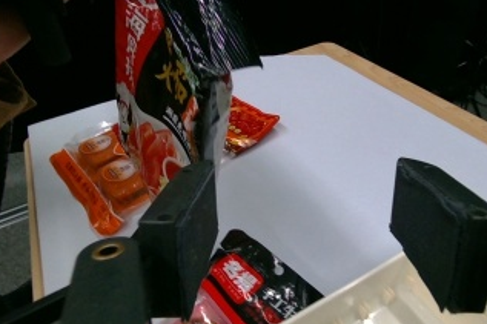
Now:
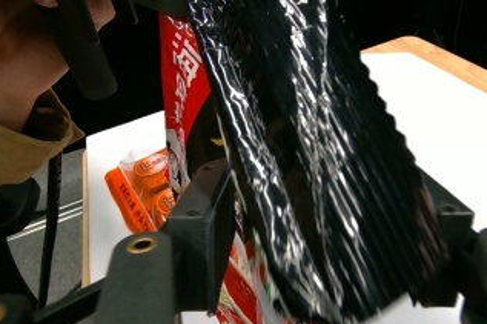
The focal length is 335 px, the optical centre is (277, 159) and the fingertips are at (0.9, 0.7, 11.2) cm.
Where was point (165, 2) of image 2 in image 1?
out of view
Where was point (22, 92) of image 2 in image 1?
out of view
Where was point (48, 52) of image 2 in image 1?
[13, 25]
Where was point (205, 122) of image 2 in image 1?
[149, 64]
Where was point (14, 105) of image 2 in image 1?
out of view
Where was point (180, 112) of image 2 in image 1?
[131, 63]
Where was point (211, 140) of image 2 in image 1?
[155, 77]
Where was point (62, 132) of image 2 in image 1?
[17, 99]
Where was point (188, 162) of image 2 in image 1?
[136, 101]
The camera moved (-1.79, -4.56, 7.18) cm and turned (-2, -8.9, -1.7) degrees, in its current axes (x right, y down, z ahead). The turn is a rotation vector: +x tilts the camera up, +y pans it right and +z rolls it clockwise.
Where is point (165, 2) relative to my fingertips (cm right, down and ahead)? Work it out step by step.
Same point in image 1: out of view, so can't triangulate
Depth by eye ≈ 12.6 cm
Right of the camera = (x - centre x) · depth / focal length = (165 - 277) · 12.6 / 335 = -4.2 cm
Down from the camera = (y - centre y) · depth / focal length = (2 - 159) · 12.6 / 335 = -5.9 cm
From the fingertips = (right, down, depth) - fingertips = (-4.2, -5.9, 12.6) - (0.9, 0.7, 11.2) = (-5.1, -6.6, 1.4) cm
If I closed now, would that point be between the fingertips? no
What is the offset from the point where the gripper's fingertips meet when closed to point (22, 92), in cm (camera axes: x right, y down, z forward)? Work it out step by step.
Same point in image 1: out of view, so can't triangulate
Depth by eye ≈ 22.0 cm
Right of the camera ≈ -17.0 cm
Down from the camera ≈ -4.4 cm
From the fingertips = (right, down, depth) - fingertips = (-17.0, -4.4, 22.0) - (0.9, 0.7, 11.2) = (-17.9, -5.1, 10.8) cm
If I closed now, would that point be between the fingertips? no
